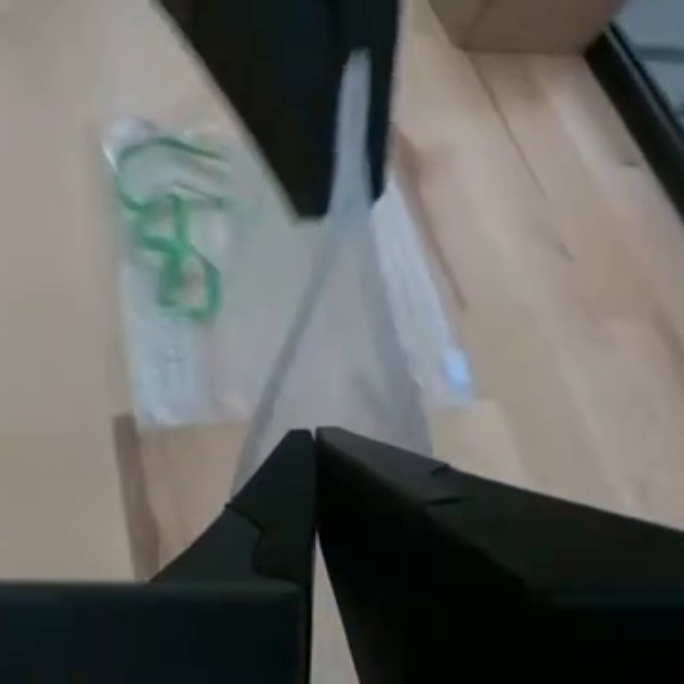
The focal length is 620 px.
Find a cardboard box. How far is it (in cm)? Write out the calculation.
Pixel: (557, 27)
Edges: (445, 26), (607, 26)
Span in pixels = 607 − 445 = 162 px
True span ≈ 11.3 cm
Depth = focal length × true span ÷ span in pixels = 620 × 11.3 ÷ 162 = 43.2 cm
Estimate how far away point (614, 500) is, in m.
0.277
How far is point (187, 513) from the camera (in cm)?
23.1
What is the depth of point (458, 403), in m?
0.281
